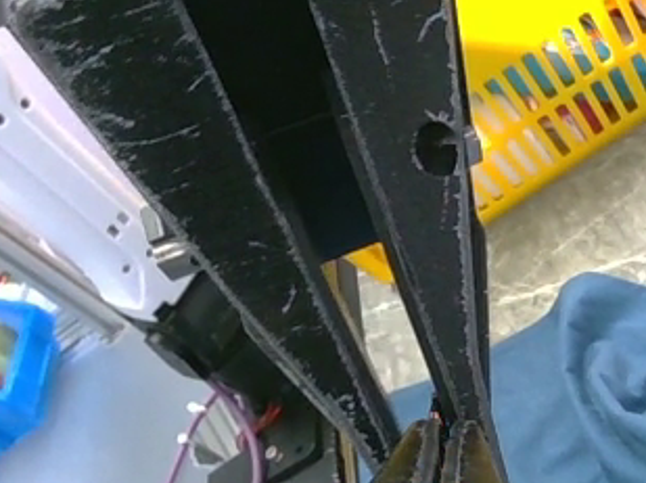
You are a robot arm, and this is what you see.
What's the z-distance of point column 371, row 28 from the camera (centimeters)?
I'd say 12.6 centimeters.
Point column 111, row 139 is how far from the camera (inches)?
It's 5.1 inches away.
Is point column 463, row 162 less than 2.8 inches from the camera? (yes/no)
No.
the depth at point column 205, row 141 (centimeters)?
That's 13.3 centimeters.
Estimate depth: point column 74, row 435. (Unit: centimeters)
That's 88.3 centimeters.
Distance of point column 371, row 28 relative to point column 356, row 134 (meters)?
It comes to 0.017 meters.
